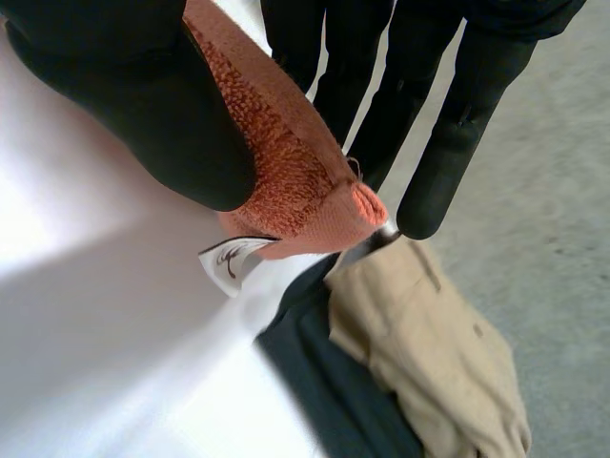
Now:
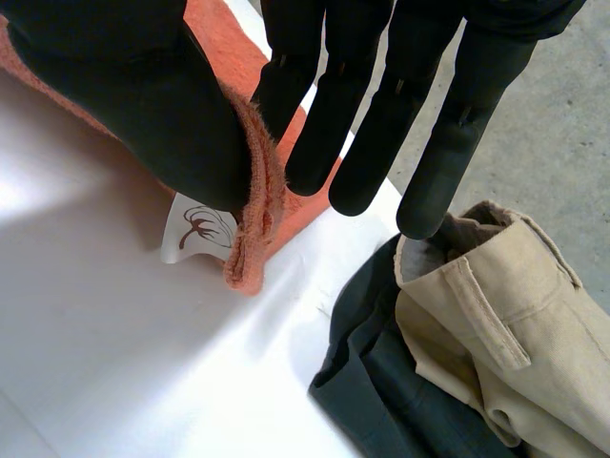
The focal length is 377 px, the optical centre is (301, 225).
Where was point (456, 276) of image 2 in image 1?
[352, 274]
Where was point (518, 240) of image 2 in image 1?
[393, 255]
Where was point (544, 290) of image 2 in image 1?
[405, 288]
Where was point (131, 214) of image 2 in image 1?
[150, 215]
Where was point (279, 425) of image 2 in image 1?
[231, 356]
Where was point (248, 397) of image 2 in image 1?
[213, 336]
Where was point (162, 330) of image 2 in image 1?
[163, 289]
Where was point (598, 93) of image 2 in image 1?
[545, 134]
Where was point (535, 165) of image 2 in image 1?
[492, 189]
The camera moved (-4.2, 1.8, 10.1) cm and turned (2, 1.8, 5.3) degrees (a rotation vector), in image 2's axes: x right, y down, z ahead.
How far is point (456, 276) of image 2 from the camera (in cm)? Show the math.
Same point in image 1: (352, 274)
Lens distortion: small
With the camera's turn undone = (352, 274) rotated by (-2, -1.8, -5.3) degrees = (345, 283)
Disparity in x = 345 - 456 = -111 px
Pixels from centre = 345 - 301 = 44 px
Depth = (focal length · move right - pixels from centre · move ahead) / disparity = (377 · (-4.2) - 44 · 10.1) / (-111) = (-1583.4 - 444.4) / (-111) = -2027.8 / (-111) = 18.3 cm
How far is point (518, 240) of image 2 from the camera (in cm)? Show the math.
Same point in image 1: (393, 255)
Lens distortion: small
With the camera's turn undone = (393, 255) rotated by (-2, -1.8, -5.3) degrees = (384, 260)
Disparity in x = 384 - 518 = -134 px
Pixels from centre = 384 - 301 = 83 px
Depth = (focal length · move right - pixels from centre · move ahead) / disparity = (377 · (-4.2) - 83 · 10.1) / (-134) = (-1583.4 - 838.3) / (-134) = -2421.7 / (-134) = 18.1 cm
